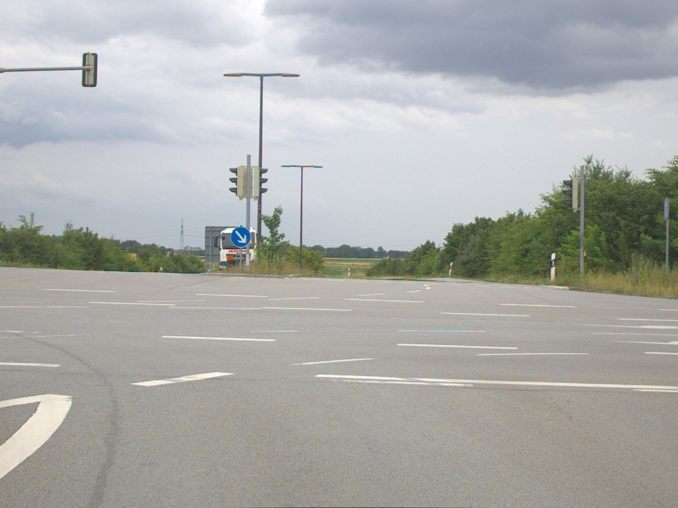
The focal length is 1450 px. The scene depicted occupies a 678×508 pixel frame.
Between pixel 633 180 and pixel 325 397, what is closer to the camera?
pixel 325 397

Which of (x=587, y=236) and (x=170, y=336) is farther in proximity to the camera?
(x=587, y=236)

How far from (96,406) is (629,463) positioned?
170 inches

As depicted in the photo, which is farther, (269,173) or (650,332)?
(269,173)

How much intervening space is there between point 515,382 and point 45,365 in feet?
15.1

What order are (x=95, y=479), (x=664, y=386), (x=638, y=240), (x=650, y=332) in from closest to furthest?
1. (x=95, y=479)
2. (x=664, y=386)
3. (x=650, y=332)
4. (x=638, y=240)

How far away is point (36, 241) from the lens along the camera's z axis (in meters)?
65.1

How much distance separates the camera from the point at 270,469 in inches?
360

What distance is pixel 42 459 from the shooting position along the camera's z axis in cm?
918

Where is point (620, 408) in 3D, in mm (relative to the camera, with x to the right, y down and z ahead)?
(2414, 1319, 12457)

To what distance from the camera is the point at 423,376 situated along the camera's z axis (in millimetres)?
14429

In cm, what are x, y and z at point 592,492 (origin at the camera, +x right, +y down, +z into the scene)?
(148, 139, 849)

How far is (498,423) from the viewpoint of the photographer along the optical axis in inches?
447

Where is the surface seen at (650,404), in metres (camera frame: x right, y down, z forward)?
(2.73, 1.31, 12.69)

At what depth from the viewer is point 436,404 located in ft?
40.8

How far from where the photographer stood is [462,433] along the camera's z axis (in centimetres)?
1087

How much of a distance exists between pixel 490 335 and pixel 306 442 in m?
9.68

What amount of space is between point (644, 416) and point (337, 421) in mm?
2638

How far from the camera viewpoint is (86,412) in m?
11.1

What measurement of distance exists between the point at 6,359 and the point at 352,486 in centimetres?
730

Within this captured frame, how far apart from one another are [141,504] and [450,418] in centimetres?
418

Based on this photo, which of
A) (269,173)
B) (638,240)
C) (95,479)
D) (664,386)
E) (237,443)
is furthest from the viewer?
(638,240)

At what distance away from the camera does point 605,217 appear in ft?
164
